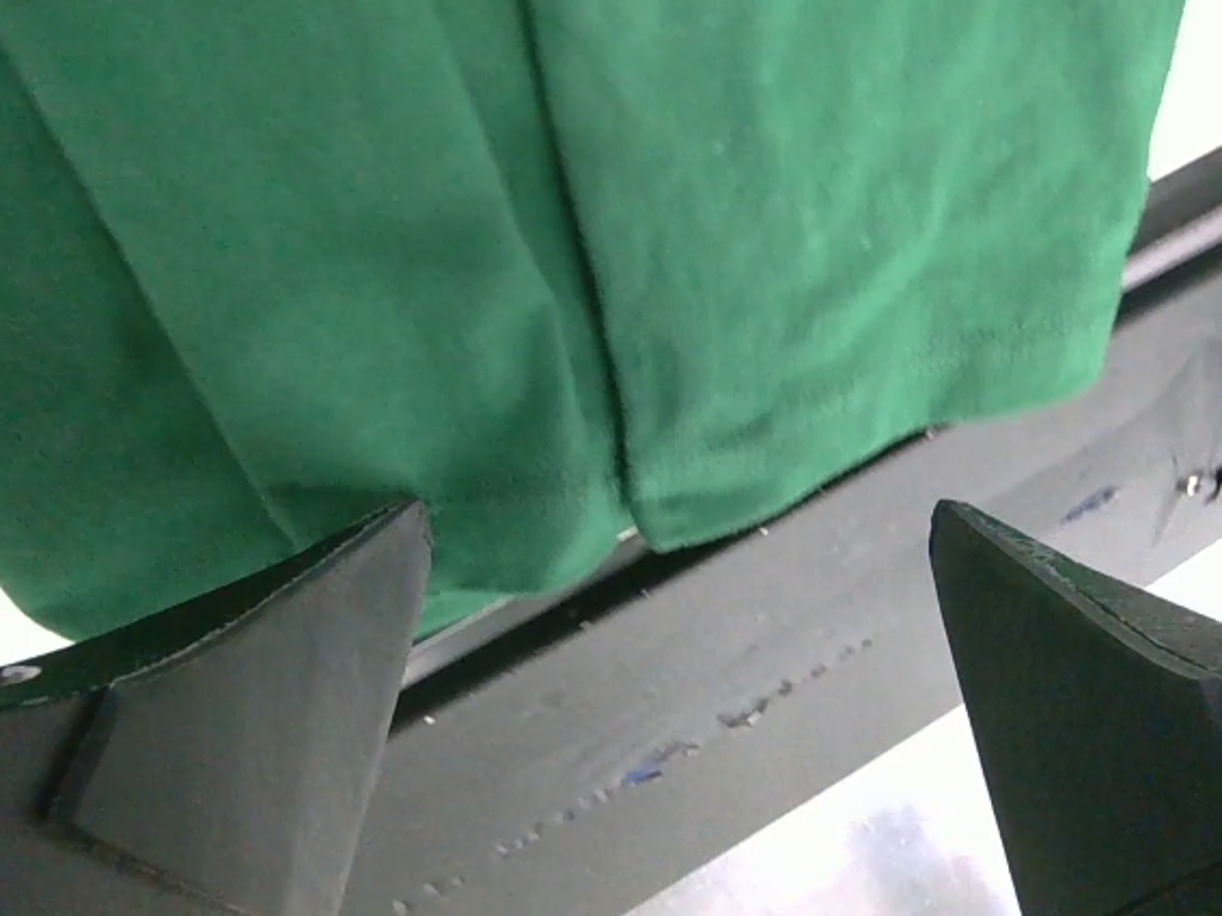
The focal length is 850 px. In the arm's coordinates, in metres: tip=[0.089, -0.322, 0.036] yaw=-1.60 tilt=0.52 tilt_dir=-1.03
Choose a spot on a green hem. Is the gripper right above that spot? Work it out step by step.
Green hem: at (854, 429)
Going straight down, the gripper lands at: (613, 450)
Gap right in the image ≈ 0.056 m
Gap up in the image ≈ -0.010 m (measured in the arm's xy plane; from this camera angle, the point appears above the landing spot)
Image right, in the arm's axes = (cos(yaw), sin(yaw)) = (cos(-1.60), sin(-1.60)) = (-0.029, -1.000)
Image up, in the arm's axes = (-sin(yaw), cos(yaw)) = (1.000, -0.029)
Move = gap right × image right + gap up × image up = 0.056 × (-0.029, -1.000) + (-0.010) × (1.000, -0.029) = (-0.012, -0.056) m
New position = tip + move = (0.089, -0.322) + (-0.012, -0.056) = (0.077, -0.378) m
Length of the move = √((-0.012)² + (-0.056)²) = 0.057 m
Lined up (within 0.02 m)? 0.057 ≥ 0.02, so no
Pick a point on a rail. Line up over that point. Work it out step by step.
Rail: at (854, 623)
Going straight down, the gripper lands at: (613, 450)
Gap right in the image ≈ 0.067 m
Gap up in the image ≈ -0.080 m
Image right, in the arm's axes = (cos(yaw), sin(yaw)) = (cos(-1.60), sin(-1.60)) = (-0.029, -1.000)
Image up, in the arm's axes = (-sin(yaw), cos(yaw)) = (1.000, -0.029)
Move = gap right × image right + gap up × image up = 0.067 × (-0.029, -1.000) + (-0.080) × (1.000, -0.029) = (-0.082, -0.065) m
New position = tip + move = (0.089, -0.322) + (-0.082, -0.065) = (0.007, -0.387) m
Length of the move = √((-0.082)² + (-0.065)²) = 0.105 m
Lined up already (within 0.02 m)? 0.105 ≥ 0.02, so no
